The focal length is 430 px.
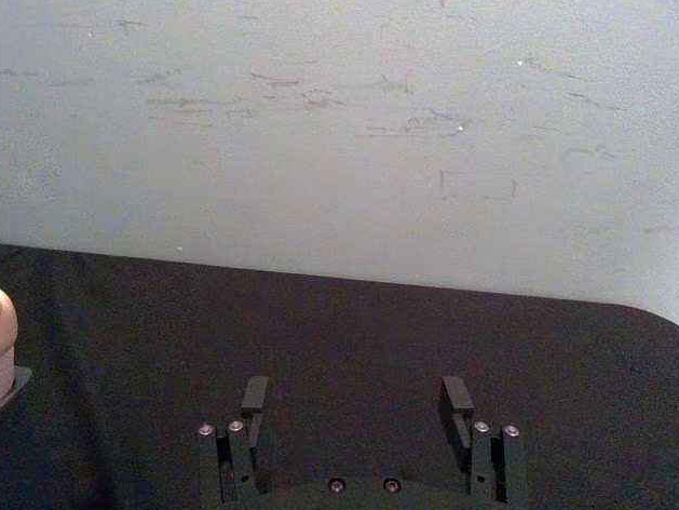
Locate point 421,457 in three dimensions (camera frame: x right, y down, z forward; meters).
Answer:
(0.051, 0.126, 0.263)

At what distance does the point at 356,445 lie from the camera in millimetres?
268

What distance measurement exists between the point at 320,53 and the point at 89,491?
0.332 metres

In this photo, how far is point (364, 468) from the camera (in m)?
0.254

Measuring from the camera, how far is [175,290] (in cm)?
39.0

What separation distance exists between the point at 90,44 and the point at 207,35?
10.4 centimetres

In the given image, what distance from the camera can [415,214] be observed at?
39.1 cm

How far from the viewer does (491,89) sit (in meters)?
0.333

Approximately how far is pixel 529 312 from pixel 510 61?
0.698 ft

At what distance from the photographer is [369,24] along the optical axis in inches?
12.61

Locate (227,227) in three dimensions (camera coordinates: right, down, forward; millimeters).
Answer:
(-111, -27, 419)

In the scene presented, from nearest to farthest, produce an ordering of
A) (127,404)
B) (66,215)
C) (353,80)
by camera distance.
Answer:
(127,404) < (353,80) < (66,215)

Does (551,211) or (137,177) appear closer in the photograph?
(551,211)

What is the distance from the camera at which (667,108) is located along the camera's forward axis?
325 mm

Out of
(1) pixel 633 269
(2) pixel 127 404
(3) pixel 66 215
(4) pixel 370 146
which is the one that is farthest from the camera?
(3) pixel 66 215

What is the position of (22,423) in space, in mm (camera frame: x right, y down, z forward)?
(-203, 108, 267)

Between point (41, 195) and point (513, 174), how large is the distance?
17.94 inches

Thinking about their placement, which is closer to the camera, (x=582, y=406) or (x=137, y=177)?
(x=582, y=406)

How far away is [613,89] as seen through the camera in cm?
32.3

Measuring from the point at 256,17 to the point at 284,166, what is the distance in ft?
0.392

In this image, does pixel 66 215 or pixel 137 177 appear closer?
pixel 137 177

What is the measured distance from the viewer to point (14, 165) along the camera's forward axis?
16.25 inches

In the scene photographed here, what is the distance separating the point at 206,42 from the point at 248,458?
32.7 cm
